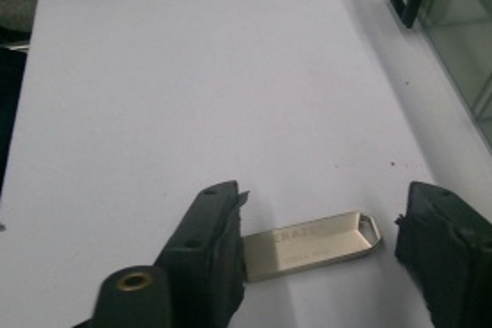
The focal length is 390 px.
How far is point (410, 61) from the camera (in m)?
0.149
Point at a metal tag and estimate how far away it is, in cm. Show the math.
Position in the image: (307, 245)
Edge pixels: (306, 224), (316, 265)
Size in the image = sqrt((316 - 306)**2 + (265 - 224)**2) = 42 px
Physical size ~ 1.2 cm
Distance = focal length * physical size / size in the image = 390 * 1.2 / 42 = 11.1 cm
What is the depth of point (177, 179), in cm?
12.2
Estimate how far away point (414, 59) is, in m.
0.149
